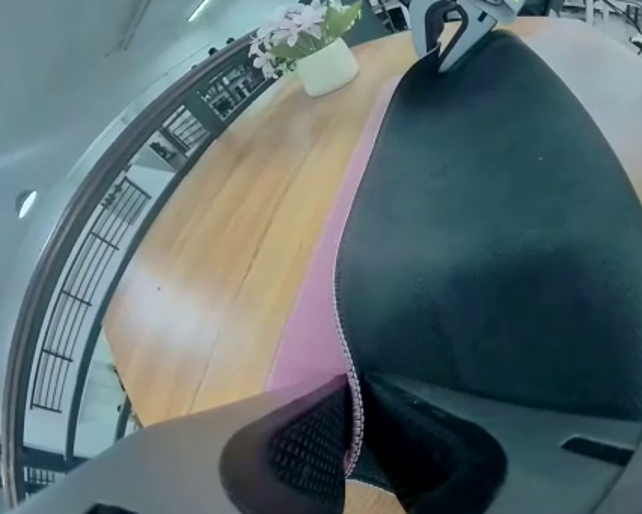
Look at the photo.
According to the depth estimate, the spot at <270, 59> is 37.1 centimeters from the camera.
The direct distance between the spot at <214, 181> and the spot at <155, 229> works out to 20.8 centimeters.
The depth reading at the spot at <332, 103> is 33.9 centimeters.
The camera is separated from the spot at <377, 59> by 39.1 centimeters.
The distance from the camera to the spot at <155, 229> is 47.7 centimeters.
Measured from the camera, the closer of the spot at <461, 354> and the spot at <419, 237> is the spot at <461, 354>.
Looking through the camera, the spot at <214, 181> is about 40.7 centimeters away.
